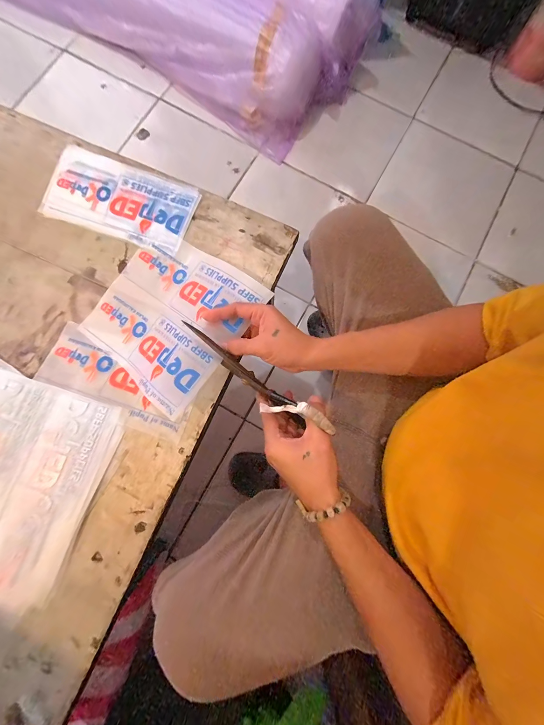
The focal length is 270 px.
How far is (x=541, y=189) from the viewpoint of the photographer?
101.6 centimetres

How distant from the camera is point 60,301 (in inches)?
16.88

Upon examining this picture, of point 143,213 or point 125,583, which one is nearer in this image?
point 125,583

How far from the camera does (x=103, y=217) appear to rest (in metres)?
0.431

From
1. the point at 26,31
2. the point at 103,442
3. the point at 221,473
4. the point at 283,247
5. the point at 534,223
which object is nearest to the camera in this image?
the point at 103,442

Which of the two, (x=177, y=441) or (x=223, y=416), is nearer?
(x=177, y=441)

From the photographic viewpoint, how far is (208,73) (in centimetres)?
85.2

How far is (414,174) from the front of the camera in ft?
3.578

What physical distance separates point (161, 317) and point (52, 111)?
113.2cm

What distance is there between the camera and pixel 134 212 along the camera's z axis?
16.90 inches

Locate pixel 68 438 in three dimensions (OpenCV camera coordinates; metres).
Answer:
(-0.289, 0.108, 0.377)

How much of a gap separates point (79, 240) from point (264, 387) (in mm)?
393

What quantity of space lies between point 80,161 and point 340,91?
37.08 inches

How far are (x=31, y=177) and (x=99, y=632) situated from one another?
2.239ft

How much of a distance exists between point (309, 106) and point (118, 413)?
1143 millimetres

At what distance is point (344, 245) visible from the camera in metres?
0.380

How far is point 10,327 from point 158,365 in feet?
0.870

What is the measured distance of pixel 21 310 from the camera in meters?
0.425

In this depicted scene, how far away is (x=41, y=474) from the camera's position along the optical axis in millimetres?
367

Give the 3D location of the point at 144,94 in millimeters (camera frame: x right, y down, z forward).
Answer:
(-436, -915, 906)

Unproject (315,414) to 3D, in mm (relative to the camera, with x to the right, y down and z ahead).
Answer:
(50, 59, 301)

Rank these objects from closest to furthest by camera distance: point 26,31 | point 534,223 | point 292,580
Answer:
point 292,580 → point 26,31 → point 534,223

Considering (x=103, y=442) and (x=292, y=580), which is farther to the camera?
(x=103, y=442)
